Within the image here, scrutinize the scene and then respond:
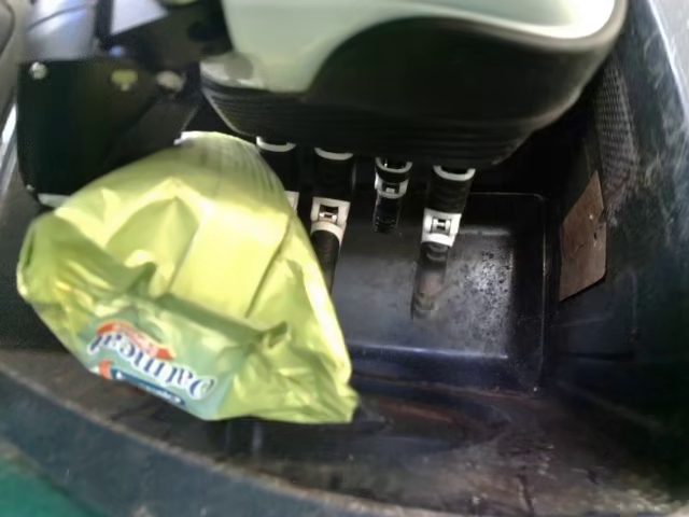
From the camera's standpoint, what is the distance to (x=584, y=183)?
20.1 cm

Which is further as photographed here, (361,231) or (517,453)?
(361,231)

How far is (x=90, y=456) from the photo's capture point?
0.101 m

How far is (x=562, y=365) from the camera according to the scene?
0.236 meters

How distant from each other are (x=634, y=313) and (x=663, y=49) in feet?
0.308

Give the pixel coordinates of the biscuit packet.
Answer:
(194,279)

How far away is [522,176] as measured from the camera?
32.4cm

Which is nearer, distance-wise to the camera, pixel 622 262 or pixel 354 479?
pixel 354 479

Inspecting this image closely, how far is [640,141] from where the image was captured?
11.9 cm

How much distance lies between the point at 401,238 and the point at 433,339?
4.10 inches

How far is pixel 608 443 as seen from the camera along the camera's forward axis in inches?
4.78

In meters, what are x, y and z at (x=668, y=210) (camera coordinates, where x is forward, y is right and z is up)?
(0.099, 0.096, 0.007)

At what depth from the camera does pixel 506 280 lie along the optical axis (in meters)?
0.358

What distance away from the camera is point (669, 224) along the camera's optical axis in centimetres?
9.8

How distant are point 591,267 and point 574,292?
0.040 metres

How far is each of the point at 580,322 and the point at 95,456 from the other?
0.240 m

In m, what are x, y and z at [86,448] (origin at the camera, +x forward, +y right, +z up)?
(0.103, -0.095, -0.075)

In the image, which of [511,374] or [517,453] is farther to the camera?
[511,374]
